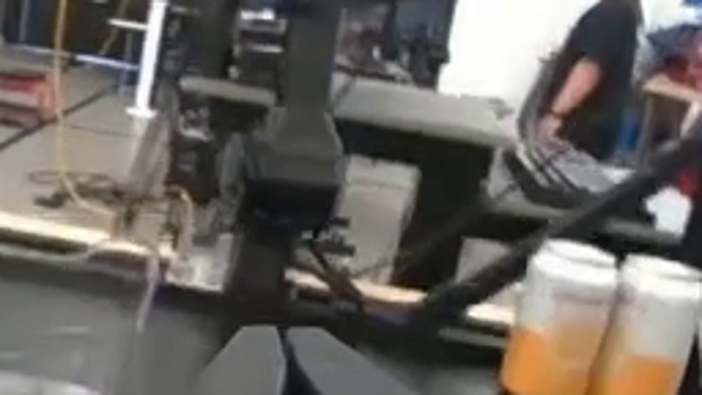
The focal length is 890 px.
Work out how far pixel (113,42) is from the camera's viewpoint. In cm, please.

466.9 centimeters

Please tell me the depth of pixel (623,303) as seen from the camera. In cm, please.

73.0 centimeters

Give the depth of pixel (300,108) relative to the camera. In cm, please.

74.2 centimeters

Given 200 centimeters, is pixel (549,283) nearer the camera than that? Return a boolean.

True

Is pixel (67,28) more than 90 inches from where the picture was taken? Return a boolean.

True

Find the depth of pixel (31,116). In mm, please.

4653 millimeters

